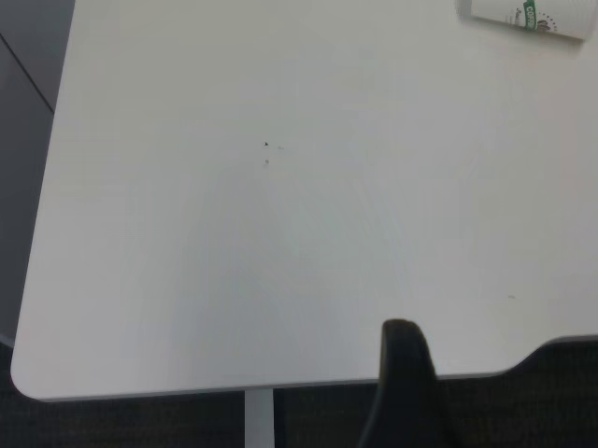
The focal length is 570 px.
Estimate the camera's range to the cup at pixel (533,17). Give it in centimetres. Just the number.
56.4
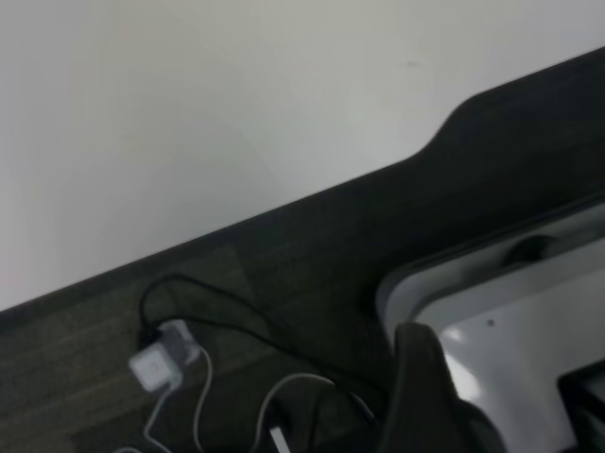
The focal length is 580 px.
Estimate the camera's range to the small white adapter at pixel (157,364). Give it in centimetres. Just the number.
114.5
